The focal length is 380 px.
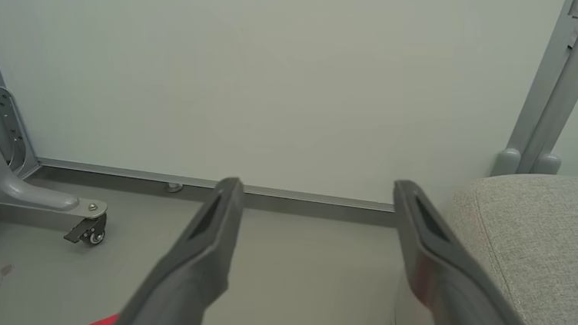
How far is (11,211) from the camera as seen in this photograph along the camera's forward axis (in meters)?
0.810

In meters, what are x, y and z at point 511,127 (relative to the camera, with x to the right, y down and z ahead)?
(0.381, -0.060, 0.626)

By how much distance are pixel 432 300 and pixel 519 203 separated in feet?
1.088

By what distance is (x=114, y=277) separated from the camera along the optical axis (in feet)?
2.219

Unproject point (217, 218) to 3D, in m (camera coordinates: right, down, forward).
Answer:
(-0.017, 0.014, 0.094)

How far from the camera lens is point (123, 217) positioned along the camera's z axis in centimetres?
80.9

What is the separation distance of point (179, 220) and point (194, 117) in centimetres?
22.8

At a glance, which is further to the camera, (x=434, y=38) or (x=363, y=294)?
(x=363, y=294)

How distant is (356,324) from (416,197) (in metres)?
0.576

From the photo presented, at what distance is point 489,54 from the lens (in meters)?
0.571

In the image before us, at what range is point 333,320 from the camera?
615mm

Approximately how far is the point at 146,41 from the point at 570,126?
0.732 m

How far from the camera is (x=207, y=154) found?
758 mm

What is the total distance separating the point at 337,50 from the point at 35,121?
62.9 cm

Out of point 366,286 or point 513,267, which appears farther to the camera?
point 366,286

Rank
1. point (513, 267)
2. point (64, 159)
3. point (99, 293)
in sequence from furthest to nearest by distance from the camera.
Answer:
point (64, 159)
point (99, 293)
point (513, 267)

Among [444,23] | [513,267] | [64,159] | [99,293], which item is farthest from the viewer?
[64,159]

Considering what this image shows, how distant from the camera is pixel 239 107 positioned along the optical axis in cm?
69.0

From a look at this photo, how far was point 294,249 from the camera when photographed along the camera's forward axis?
29.36 inches

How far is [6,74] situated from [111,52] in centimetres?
24.0

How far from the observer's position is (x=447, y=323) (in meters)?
0.071

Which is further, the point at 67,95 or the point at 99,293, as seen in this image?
the point at 67,95

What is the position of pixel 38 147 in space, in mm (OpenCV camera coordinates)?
(-538, -31, 818)
